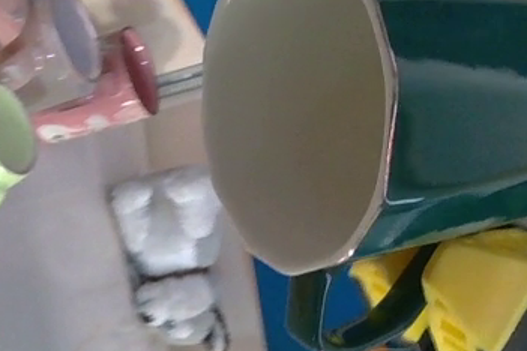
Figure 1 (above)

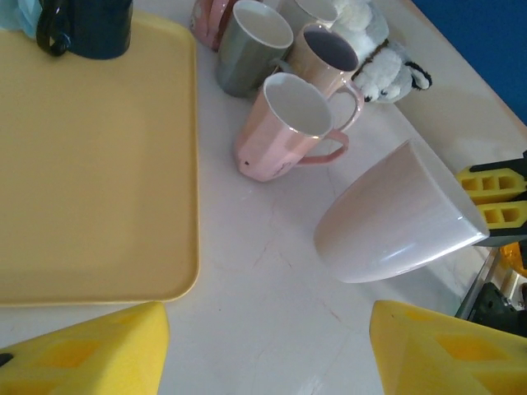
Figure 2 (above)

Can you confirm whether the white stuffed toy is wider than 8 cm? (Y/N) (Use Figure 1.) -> Y
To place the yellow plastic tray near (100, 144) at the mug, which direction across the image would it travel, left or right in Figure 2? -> Right
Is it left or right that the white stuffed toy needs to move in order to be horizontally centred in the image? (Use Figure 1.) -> Right
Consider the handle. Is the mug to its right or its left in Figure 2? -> Right
